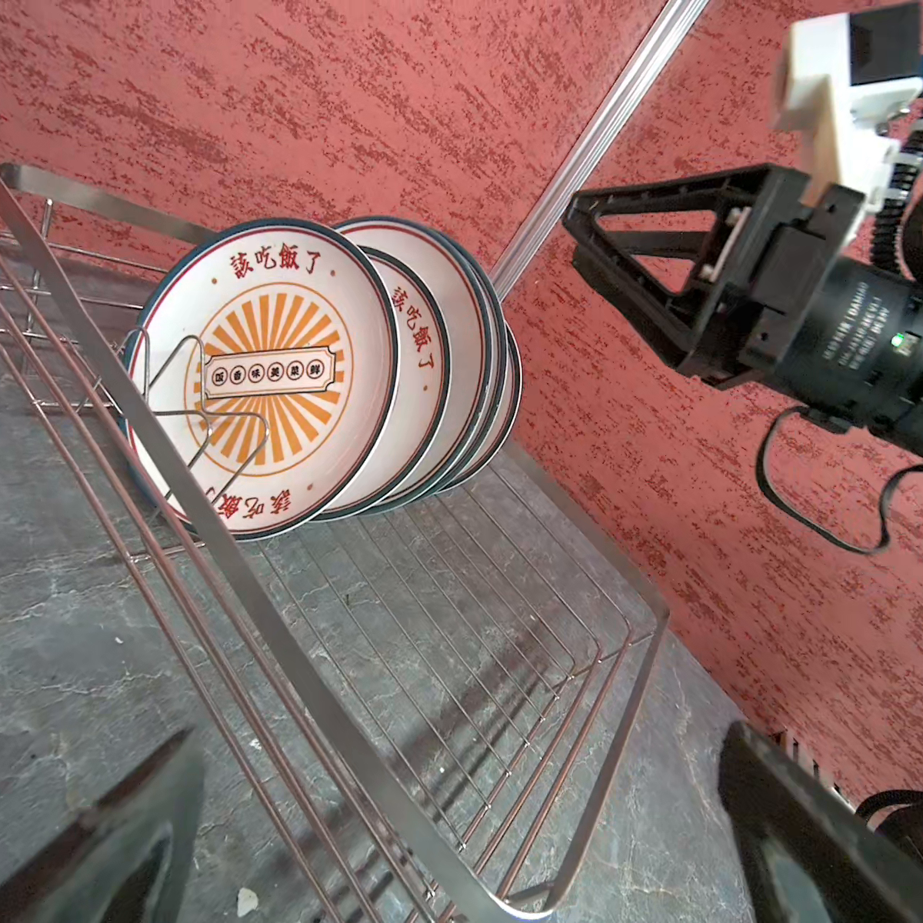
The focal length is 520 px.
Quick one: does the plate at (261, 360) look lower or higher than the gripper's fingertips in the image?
higher

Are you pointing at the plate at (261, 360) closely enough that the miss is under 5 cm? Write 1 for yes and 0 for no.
0

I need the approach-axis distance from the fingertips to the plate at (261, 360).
0.244 m

